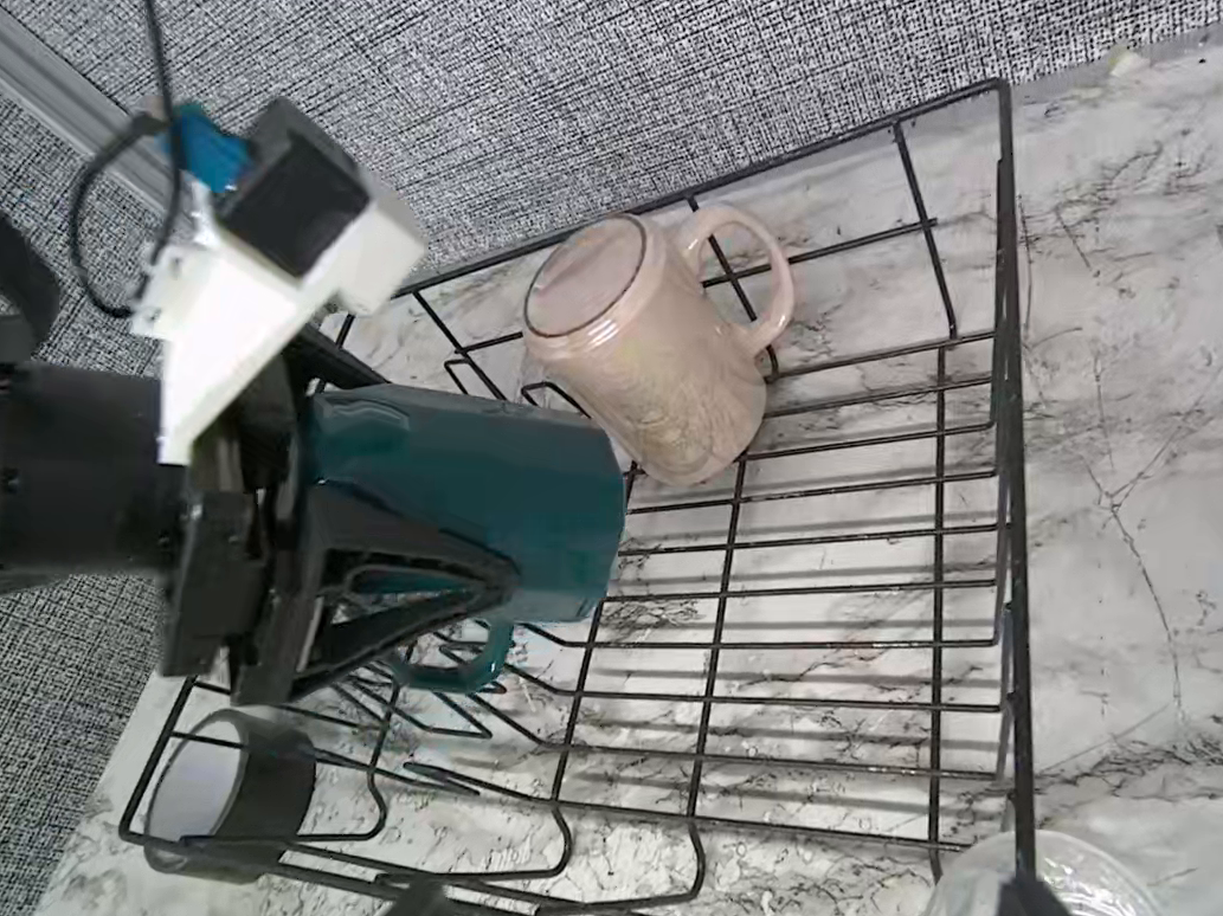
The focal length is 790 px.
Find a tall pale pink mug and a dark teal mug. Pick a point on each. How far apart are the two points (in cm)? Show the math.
Tall pale pink mug: pixel (628, 337), depth ≈ 37.1 cm
Dark teal mug: pixel (494, 470), depth ≈ 26.9 cm
Offset in the image plane ≈ 6.8 cm
Depth offset = 37.1 - 26.9 = 10.2 cm
Distance = sqrt(offset in the image plane^2 + depth offset^2) = sqrt(6.8^2 + 10.2^2) = 12.3 cm
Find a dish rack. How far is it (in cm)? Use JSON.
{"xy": [722, 766], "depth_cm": 39.2}
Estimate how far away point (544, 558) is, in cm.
27.3
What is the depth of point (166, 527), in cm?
22.0
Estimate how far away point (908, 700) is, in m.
0.361
